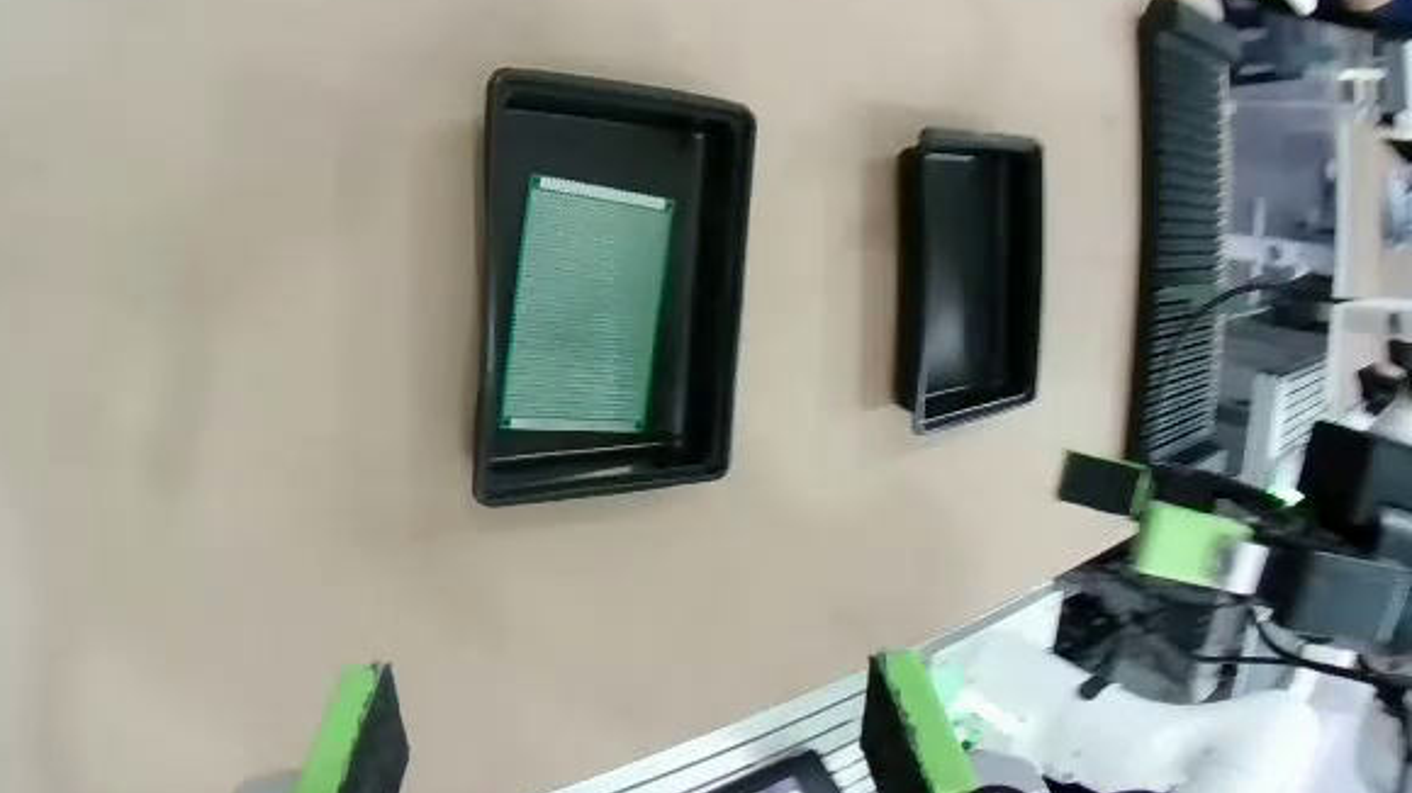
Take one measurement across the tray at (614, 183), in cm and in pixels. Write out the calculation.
Real span ≈ 18.7 cm
Edges: (602, 493), (622, 84)
Span in the image = √((622 − 602)² + (493 − 84)²) = 409 px
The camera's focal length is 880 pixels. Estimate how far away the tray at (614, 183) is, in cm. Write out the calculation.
Distance from the camera = focal length × real span / span in the image = 880 × 18.7 / 409 = 40.2 cm
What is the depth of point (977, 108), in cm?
55.1
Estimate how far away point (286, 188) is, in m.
0.33
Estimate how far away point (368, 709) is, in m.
0.12
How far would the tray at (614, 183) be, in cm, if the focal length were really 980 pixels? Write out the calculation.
Distance from the camera = focal length × real span / span in the image = 980 × 18.7 / 409 = 44.8 cm
